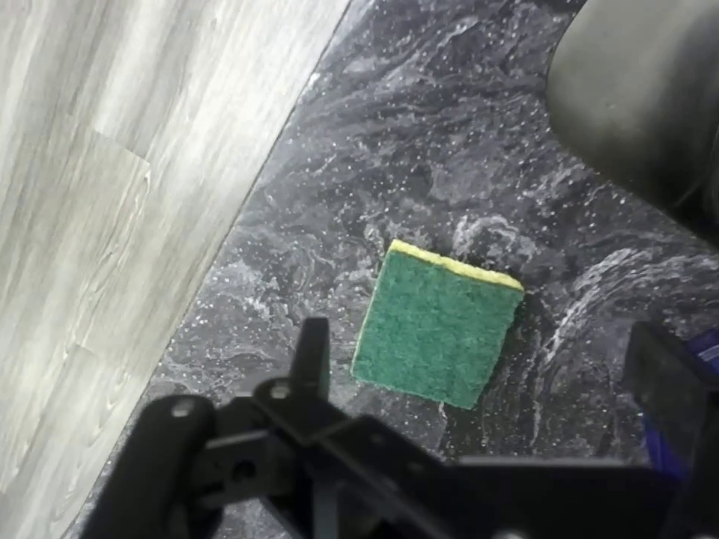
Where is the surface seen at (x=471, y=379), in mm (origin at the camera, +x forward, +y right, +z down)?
(291, 60, 59)

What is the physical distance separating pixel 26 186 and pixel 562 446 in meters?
1.440

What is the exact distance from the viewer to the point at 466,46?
243 mm

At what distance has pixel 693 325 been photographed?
0.911 ft

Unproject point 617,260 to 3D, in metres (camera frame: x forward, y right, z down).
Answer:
(0.270, 0.129, -0.005)

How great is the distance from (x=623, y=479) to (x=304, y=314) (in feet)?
0.756

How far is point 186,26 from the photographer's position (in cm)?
116.2

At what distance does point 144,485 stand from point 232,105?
4.004 ft

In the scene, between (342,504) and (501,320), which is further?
(501,320)

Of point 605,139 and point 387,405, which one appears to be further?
point 605,139

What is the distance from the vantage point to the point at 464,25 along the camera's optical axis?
0.240 meters

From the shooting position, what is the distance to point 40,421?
167.5 cm

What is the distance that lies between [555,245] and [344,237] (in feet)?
0.350

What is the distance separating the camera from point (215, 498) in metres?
0.111

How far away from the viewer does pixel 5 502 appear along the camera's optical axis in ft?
6.060

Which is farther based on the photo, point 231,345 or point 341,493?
point 231,345

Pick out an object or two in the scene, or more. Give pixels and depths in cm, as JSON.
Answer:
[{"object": "bench", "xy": [418, 150], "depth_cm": 26.4}, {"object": "sponge", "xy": [436, 329], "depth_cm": 28.3}]

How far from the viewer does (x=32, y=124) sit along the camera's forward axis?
1308 mm
